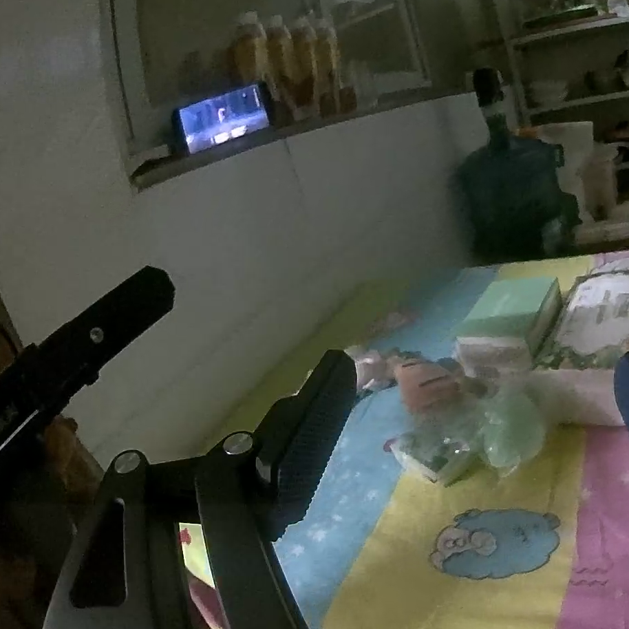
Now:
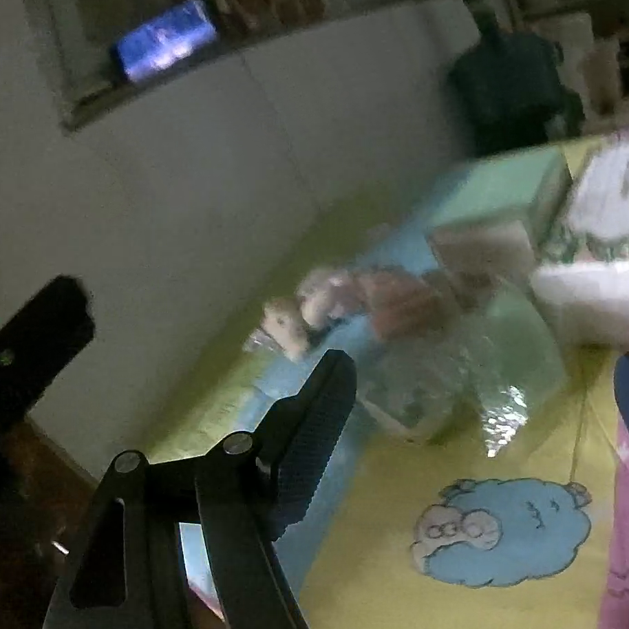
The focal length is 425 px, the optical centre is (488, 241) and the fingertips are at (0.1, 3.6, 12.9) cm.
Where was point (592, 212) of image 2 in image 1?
[574, 333]
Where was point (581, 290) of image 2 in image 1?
[563, 386]
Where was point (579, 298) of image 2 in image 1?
[561, 391]
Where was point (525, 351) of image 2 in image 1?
[521, 423]
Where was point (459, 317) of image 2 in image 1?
[473, 398]
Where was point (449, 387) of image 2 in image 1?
[465, 445]
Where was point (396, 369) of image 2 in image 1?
[424, 432]
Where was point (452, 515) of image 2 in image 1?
[462, 533]
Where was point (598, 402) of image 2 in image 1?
[569, 462]
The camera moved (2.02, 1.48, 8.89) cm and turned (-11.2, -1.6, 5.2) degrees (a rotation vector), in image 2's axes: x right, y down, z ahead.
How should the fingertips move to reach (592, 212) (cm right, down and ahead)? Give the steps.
Same point in image 1: (574, 333)
Lens distortion: too large to triangulate
Estimated depth ~ 20.8 cm
Right of the camera = (x - centre x) * depth / focal length = (592 - 488) * 20.8 / 425 = 5.1 cm
Down from the camera = (y - centre y) * depth / focal length = (212 - 241) * 20.8 / 425 = -1.4 cm
Offset = (right, down, depth) - fingertips = (5.1, -1.4, 20.8) - (0.1, 3.6, 12.9) = (5.0, -5.0, 7.9) cm
Between the fingers? no
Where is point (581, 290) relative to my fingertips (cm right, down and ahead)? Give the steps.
Same point in image 1: (563, 386)
Lens distortion: small
With the camera's turn undone = (563, 386) rotated by (11.2, 1.6, -5.2) degrees = (580, 291)
Shift in x = 580 - 581 = -1 px, too small to triangulate
Estimated depth ~ 18.7 cm
Right of the camera = (x - centre x) * depth / focal length = (581 - 488) * 18.7 / 425 = 4.1 cm
Down from the camera = (y - centre y) * depth / focal length = (290 - 241) * 18.7 / 425 = 2.2 cm
Offset = (right, down, depth) - fingertips = (4.1, 2.2, 18.7) - (0.1, 3.6, 12.9) = (4.0, -1.4, 5.8) cm
Between the fingers? no
